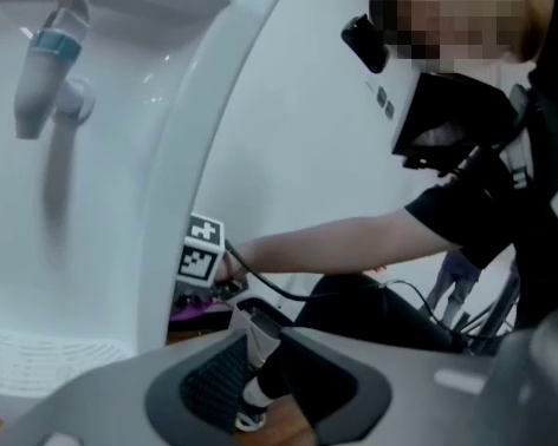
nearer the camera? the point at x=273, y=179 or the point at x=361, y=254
the point at x=361, y=254
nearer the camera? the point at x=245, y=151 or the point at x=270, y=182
the point at x=245, y=151
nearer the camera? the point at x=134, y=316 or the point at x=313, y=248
the point at x=134, y=316
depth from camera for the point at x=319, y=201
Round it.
around 79 centimetres
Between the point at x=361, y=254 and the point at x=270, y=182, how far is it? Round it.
around 43 centimetres
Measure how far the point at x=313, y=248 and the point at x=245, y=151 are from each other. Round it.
around 40 centimetres
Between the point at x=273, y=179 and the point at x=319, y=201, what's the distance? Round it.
around 26 centimetres
